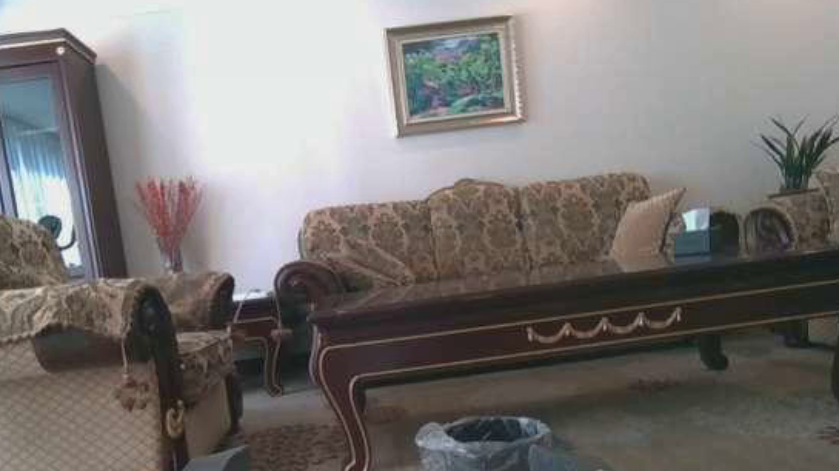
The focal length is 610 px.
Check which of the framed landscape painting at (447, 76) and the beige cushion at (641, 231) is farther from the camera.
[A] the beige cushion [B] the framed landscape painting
[B]
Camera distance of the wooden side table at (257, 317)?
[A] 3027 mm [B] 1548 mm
[A]
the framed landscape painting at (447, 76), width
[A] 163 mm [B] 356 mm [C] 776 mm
[C]
